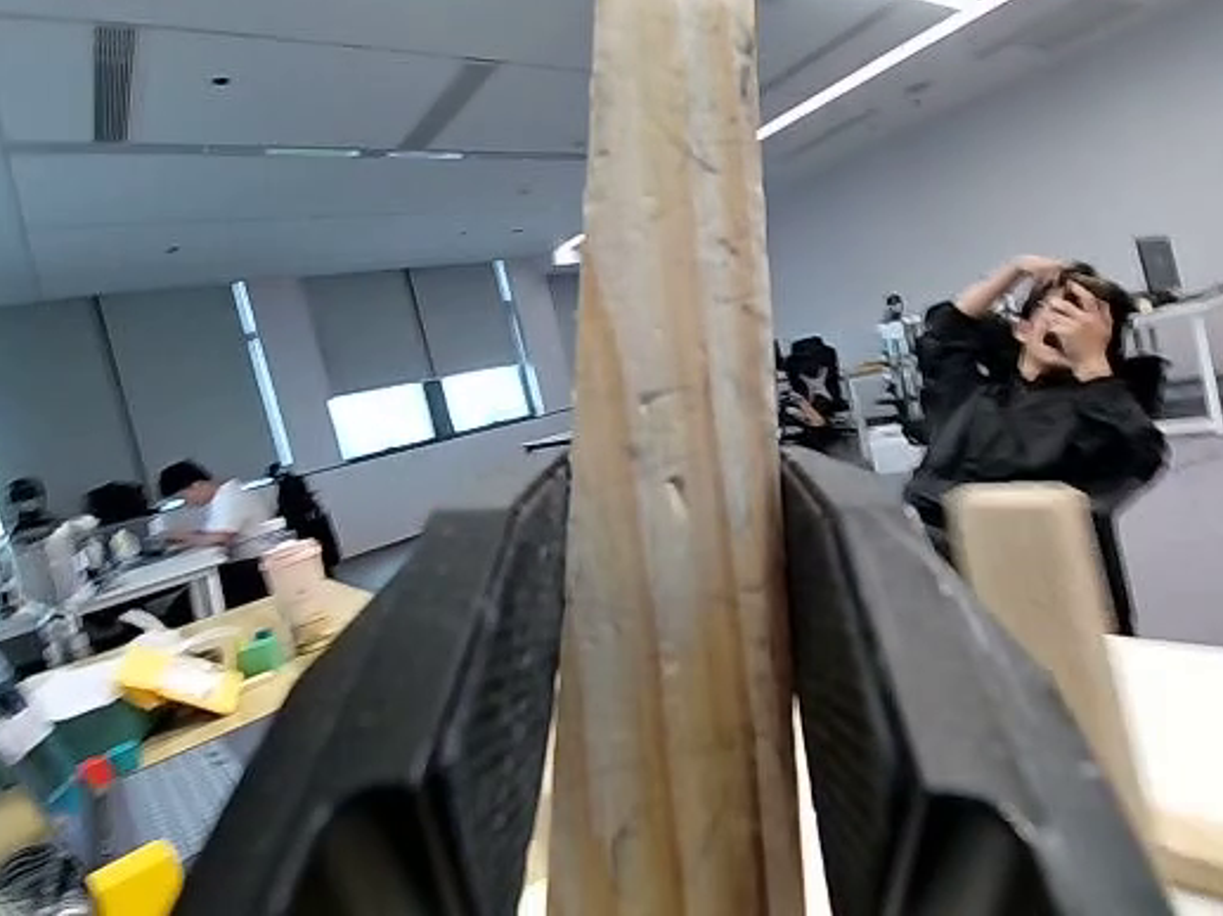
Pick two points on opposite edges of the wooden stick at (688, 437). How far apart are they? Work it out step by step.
Real size ≈ 2.4 cm
Opposite edges: (576, 437), (774, 437)
Size in the image = 774 - 576 = 198 px
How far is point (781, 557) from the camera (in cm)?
8.2
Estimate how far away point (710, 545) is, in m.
0.083
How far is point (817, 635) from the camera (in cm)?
7.1
